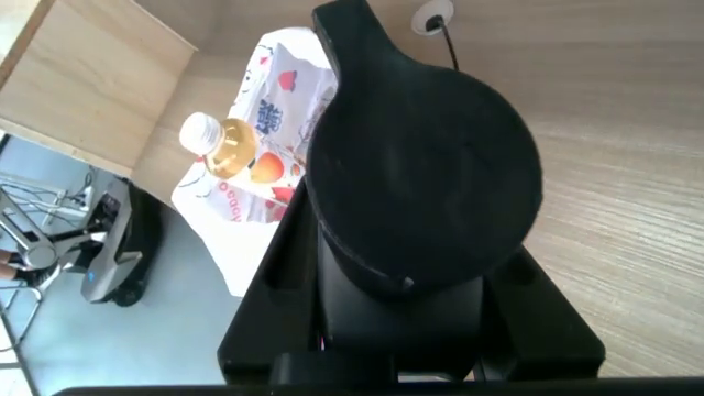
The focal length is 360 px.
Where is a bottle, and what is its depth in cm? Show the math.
Location: (221, 141)
Edge pixels: (203, 156), (238, 120)
Size in pixels = √((238 - 203)² + (156 - 120)²) = 50 px
Physical size ≈ 5.6 cm
Distance = focal length × physical size / size in pixels = 360 × 5.6 / 50 = 40.3 cm
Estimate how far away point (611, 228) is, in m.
0.302
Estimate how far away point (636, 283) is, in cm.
28.1
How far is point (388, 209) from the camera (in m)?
0.054
